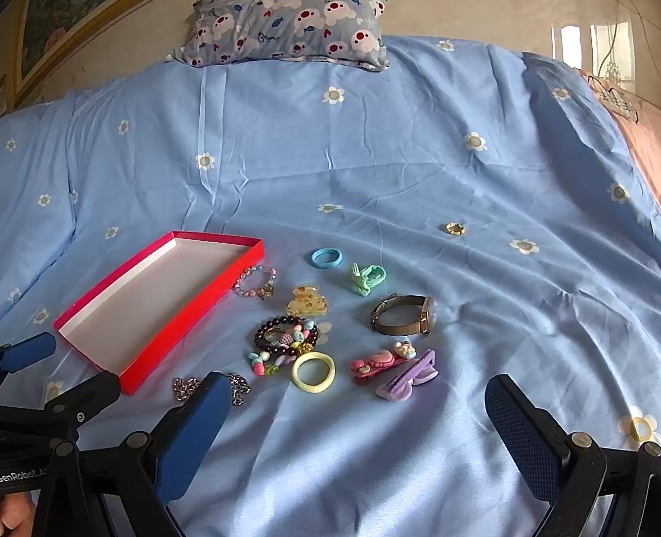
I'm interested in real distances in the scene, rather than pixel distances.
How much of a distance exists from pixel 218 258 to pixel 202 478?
34.6 cm

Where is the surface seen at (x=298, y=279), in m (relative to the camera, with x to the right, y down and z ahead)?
(-0.040, 0.013, 0.376)

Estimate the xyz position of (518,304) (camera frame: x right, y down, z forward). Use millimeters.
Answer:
(192, 35, 267)

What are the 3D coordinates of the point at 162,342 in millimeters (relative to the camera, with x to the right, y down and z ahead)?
(-175, 73, 273)

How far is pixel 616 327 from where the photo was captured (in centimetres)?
20.2

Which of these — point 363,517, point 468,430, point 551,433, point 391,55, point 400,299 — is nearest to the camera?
point 551,433

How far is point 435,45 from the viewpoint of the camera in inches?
22.61

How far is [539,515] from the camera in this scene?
102mm

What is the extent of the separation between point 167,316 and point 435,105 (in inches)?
24.89

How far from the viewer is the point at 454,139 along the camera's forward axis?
0.55m

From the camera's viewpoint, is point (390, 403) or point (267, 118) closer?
point (390, 403)

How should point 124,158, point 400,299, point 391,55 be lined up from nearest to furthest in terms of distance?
point 400,299
point 391,55
point 124,158

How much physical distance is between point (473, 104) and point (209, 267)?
62.2cm

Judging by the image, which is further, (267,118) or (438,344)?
(267,118)

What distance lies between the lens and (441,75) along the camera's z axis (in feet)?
1.84

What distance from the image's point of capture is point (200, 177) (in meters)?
0.62

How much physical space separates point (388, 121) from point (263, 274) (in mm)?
427

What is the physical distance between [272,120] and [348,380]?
0.60 m

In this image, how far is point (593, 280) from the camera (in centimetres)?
26.8

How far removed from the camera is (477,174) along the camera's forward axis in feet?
1.74

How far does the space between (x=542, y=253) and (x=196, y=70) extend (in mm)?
850

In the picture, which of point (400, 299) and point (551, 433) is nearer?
point (551, 433)

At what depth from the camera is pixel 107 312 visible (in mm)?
353
